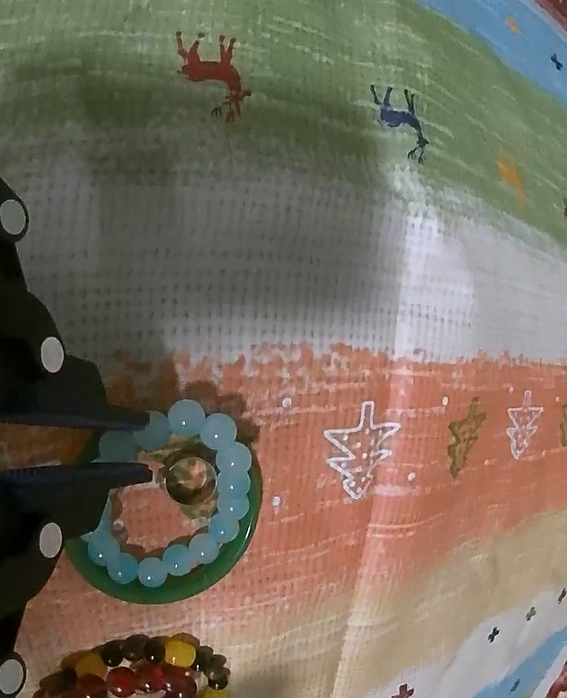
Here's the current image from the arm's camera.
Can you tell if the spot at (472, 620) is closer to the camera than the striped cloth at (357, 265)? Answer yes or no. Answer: no
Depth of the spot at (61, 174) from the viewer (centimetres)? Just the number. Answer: 11.4
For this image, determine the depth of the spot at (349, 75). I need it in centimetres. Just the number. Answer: 15.5
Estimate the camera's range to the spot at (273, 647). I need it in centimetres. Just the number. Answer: 17.5
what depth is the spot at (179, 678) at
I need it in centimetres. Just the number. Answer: 14.8
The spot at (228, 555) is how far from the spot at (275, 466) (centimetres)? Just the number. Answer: 3.9
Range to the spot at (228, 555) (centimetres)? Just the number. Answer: 15.2
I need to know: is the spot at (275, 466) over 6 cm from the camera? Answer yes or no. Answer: yes
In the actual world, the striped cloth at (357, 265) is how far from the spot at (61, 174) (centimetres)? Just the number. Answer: 10.8
